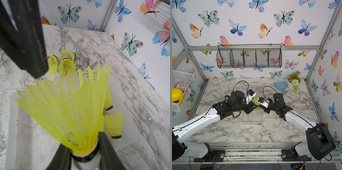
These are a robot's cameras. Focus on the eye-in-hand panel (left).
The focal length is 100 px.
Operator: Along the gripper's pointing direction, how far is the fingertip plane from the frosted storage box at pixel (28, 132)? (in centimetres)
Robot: 9 cm
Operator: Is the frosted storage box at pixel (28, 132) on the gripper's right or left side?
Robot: left
